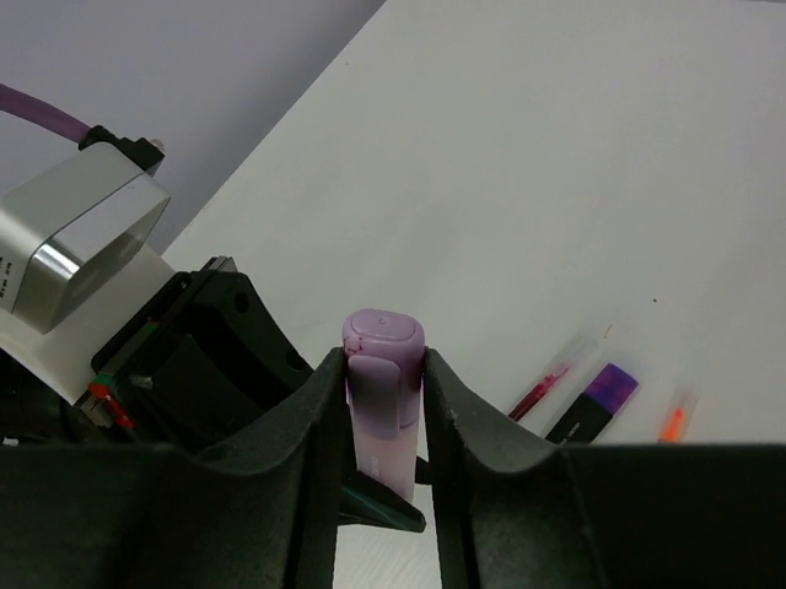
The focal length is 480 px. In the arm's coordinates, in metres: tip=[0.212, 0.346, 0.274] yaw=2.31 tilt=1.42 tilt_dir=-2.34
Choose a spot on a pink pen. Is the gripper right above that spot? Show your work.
Pink pen: pixel (383, 340)
Where the gripper would land: (384, 362)
Gap right in the image ≈ 0.007 m
Gap up in the image ≈ -0.002 m
Image right, in the arm's axes = (cos(yaw), sin(yaw)) = (cos(2.31), sin(2.31)) = (-0.674, 0.739)
Image up, in the arm's axes = (-sin(yaw), cos(yaw)) = (-0.739, -0.674)
Move = gap right × image right + gap up × image up = 0.007 × (-0.674, 0.739) + (-0.002) × (-0.739, -0.674) = (-0.003, 0.007) m
Target = tip + move = (0.212, 0.346) + (-0.003, 0.007) = (0.209, 0.353) m
Distance to move = √((-0.003)² + 0.007²) = 0.008 m
Lined up (within 0.02 m)? 0.008 < 0.02, so yes
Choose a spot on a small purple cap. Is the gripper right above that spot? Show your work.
Small purple cap: pixel (612, 387)
Where the gripper would land: (384, 362)
Gap right in the image ≈ 0.088 m
Gap up in the image ≈ 0.065 m, ignoring height (the point only appears below the landing spot because of the viewpoint)
Image right, in the arm's axes = (cos(yaw), sin(yaw)) = (cos(2.31), sin(2.31)) = (-0.674, 0.739)
Image up, in the arm's axes = (-sin(yaw), cos(yaw)) = (-0.739, -0.674)
Move = gap right × image right + gap up × image up = 0.088 × (-0.674, 0.739) + 0.065 × (-0.739, -0.674) = (-0.107, 0.021) m
Target = tip + move = (0.212, 0.346) + (-0.107, 0.021) = (0.105, 0.367) m
Distance to move = √((-0.107)² + 0.021²) = 0.109 m
Lined up (within 0.02 m)? 0.109 ≥ 0.02, so no
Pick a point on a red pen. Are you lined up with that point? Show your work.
Red pen: pixel (580, 349)
Where the gripper would land: (384, 362)
Gap right in the image ≈ 0.072 m
Gap up in the image ≈ 0.104 m
Image right, in the arm's axes = (cos(yaw), sin(yaw)) = (cos(2.31), sin(2.31)) = (-0.674, 0.739)
Image up, in the arm's axes = (-sin(yaw), cos(yaw)) = (-0.739, -0.674)
Move = gap right × image right + gap up × image up = 0.072 × (-0.674, 0.739) + 0.104 × (-0.739, -0.674) = (-0.125, -0.017) m
Target = tip + move = (0.212, 0.346) + (-0.125, -0.017) = (0.087, 0.329) m
Distance to move = √((-0.125)² + (-0.017)²) = 0.126 m
Lined up (within 0.02 m)? 0.126 ≥ 0.02, so no
